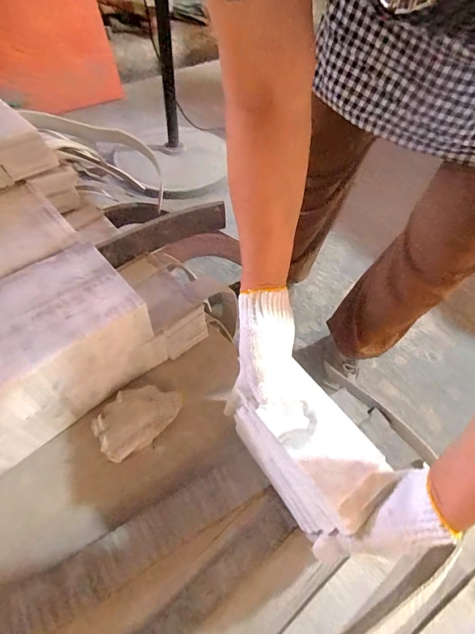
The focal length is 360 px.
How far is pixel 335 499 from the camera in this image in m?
0.333

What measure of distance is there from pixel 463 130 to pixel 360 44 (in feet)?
0.527

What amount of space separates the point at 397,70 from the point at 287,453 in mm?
454

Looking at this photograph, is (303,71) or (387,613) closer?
(303,71)

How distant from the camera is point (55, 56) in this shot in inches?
50.16

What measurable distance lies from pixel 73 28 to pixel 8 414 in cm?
153.1

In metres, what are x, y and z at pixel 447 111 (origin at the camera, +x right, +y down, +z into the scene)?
(0.241, -0.236, 0.410)

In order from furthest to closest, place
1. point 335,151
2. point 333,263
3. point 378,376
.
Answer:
point 333,263 > point 378,376 > point 335,151

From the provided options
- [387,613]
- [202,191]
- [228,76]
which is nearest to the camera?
[228,76]

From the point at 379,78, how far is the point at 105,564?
0.658 metres

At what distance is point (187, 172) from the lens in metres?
1.216

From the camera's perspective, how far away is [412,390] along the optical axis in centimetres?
78.8

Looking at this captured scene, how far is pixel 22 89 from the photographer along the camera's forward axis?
3.889 ft

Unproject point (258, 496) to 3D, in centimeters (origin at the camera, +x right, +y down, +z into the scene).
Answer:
(2.8, 23.2, 46.3)

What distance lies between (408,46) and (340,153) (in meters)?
0.168

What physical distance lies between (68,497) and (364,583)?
37.4 cm

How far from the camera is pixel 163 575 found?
414mm

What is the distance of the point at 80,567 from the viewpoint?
40.9 centimetres

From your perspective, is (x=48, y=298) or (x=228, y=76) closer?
(x=228, y=76)

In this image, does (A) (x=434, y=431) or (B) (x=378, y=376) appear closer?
(A) (x=434, y=431)

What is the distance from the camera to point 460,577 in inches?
16.40

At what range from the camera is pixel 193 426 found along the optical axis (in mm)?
508

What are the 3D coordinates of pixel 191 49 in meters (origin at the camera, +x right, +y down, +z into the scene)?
(-0.256, -1.479, 1.979)
